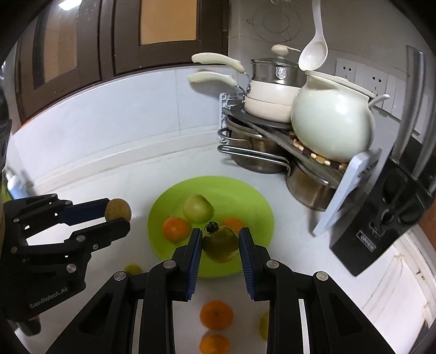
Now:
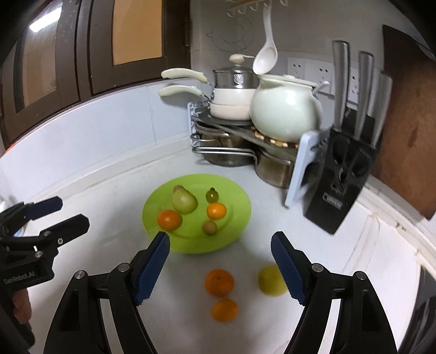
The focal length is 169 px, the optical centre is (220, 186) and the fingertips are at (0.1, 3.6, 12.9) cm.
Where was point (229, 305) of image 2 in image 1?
[220, 345]
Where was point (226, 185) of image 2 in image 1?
[250, 195]
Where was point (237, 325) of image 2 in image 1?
out of view
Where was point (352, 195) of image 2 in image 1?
[389, 240]
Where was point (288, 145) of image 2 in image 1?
[330, 163]
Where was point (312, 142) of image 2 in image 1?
[361, 167]
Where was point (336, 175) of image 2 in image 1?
[378, 214]
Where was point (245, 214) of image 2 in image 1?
[265, 236]
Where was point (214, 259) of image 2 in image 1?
[217, 288]
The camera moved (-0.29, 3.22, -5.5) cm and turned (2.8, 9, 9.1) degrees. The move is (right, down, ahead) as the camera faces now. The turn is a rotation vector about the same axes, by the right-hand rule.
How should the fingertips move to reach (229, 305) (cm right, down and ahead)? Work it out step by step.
Same point in image 1: (220, 345)
Lens distortion: too large to triangulate
Depth ≈ 17.3 cm
Right of the camera ≈ 1.1 cm
Down from the camera ≈ 14.9 cm
From the fingertips = (right, down, depth) - fingertips = (1.1, 14.9, 17.3) - (0.1, 3.6, 12.9) = (1.0, 11.3, 4.4) cm
Between the fingers? no
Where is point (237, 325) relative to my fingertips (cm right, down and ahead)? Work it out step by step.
Same point in image 1: out of view, so can't triangulate
Depth ≈ 16.8 cm
Right of the camera ≈ 2.2 cm
Down from the camera ≈ 18.6 cm
From the fingertips = (right, down, depth) - fingertips = (2.2, 18.6, 16.8) - (0.1, 3.6, 12.9) = (2.1, 15.0, 3.9) cm
Between the fingers? no
